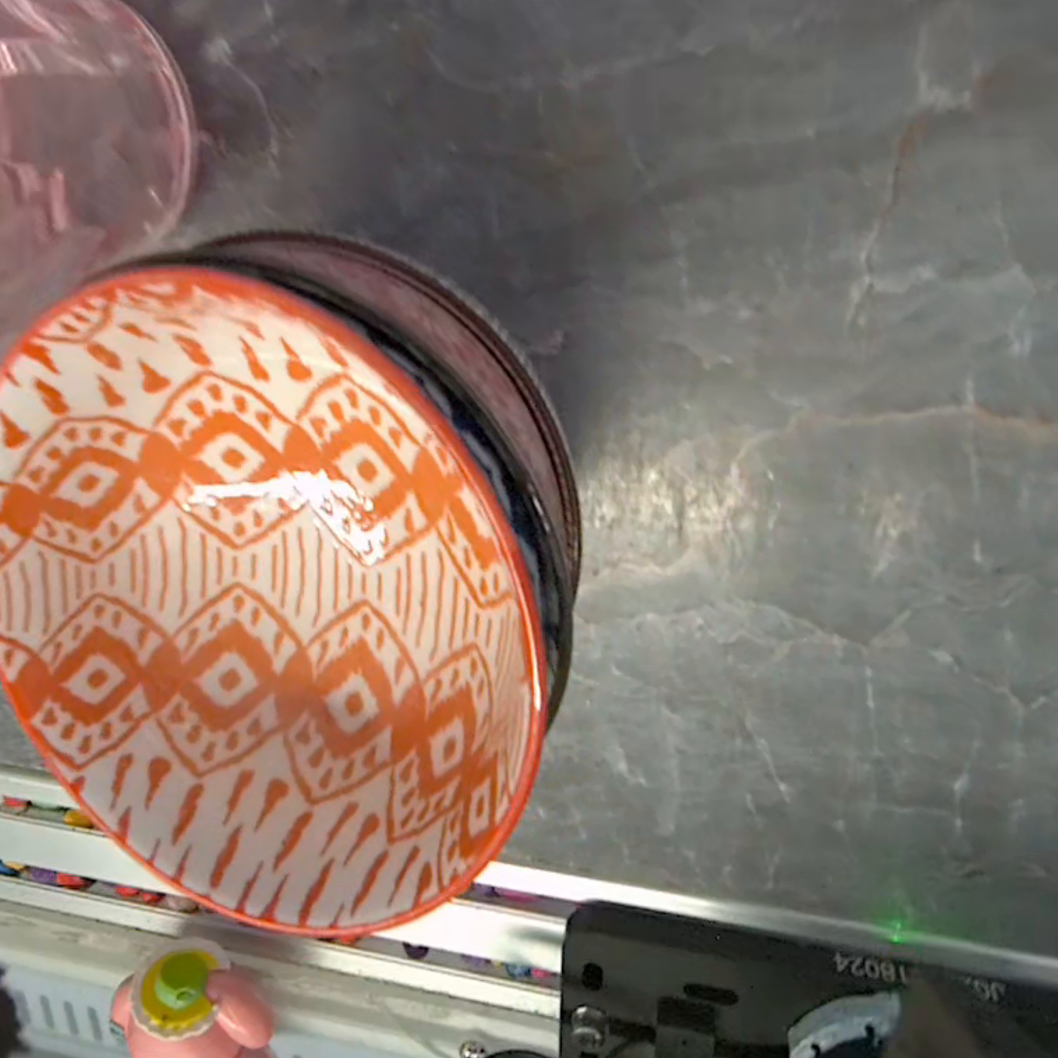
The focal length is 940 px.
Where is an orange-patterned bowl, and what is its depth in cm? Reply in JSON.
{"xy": [255, 586], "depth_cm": 21.7}
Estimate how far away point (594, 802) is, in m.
0.273
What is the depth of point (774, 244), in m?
0.206
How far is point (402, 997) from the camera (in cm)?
32.5
